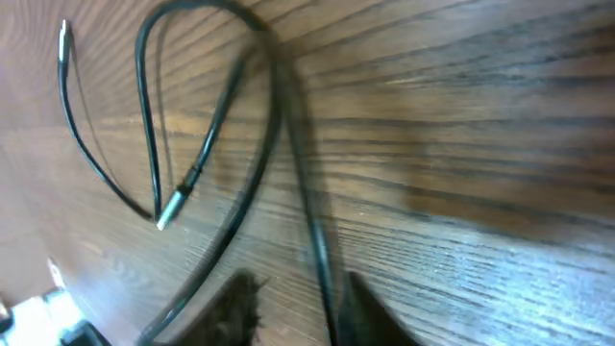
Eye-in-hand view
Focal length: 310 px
What's the depth to the spot at pixel <528, 237>, in centimeters? Reply in plain English.
It's 8.8 centimeters away.
Which is nearer to the camera, would you say: the spot at pixel <113, 325> or the spot at pixel <457, 310>? Reply in plain English.
Pretty sure it's the spot at pixel <457, 310>.
Find the distance between the spot at pixel <53, 117> and the camera. (in centimeters) Reply in plain English.
The camera is 34.5 centimeters from the spot at pixel <53, 117>.
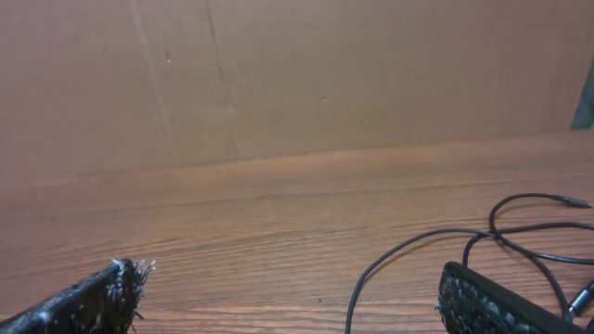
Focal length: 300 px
What's the depth to the spot at pixel <372, 126>, in centimeters? Reply in plain English.
It's 60.9 centimeters away.
Which is nearer to the camera, would you say: the spot at pixel <406, 44> or the spot at pixel <37, 161>? Reply in plain English.
Pretty sure it's the spot at pixel <406, 44>.
Find the distance between the brown cardboard wall at <279, 74> and the camera. (in centimeters) Reply in plain English.
The camera is 57.7 centimeters from the brown cardboard wall at <279, 74>.
